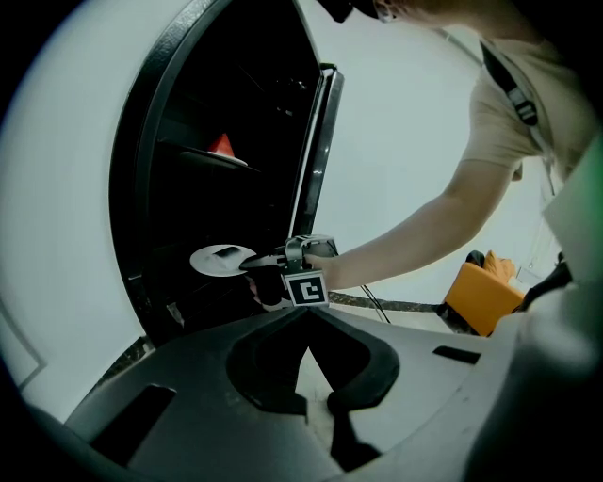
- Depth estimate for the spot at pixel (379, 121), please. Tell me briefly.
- Depth: 22.3 inches.
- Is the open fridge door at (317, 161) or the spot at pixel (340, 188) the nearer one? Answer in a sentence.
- Pretty sure it's the open fridge door at (317, 161).
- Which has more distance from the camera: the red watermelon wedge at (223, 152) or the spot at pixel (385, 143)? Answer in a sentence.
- It would be the spot at pixel (385, 143).
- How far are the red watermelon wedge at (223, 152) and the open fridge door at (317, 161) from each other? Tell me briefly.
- 9.3 inches or so.
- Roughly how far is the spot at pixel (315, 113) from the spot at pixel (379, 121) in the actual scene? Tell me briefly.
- Approximately 20.5 inches.
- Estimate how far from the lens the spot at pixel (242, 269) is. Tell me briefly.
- About 10.6 inches.
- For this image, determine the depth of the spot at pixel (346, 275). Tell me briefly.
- Approximately 8.5 inches.
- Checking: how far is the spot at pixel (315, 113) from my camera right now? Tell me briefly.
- Roughly 12.3 inches.
